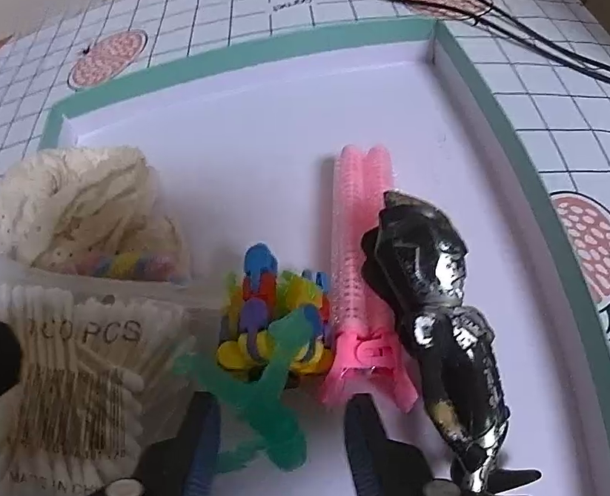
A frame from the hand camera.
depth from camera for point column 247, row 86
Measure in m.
Approx. 0.250 m
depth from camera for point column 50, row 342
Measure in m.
Approx. 0.119 m
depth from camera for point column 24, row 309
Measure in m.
Approx. 0.123 m
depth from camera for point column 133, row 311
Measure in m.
Approx. 0.132 m
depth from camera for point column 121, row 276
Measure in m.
Approx. 0.160 m
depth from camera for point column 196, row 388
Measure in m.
Approx. 0.132 m
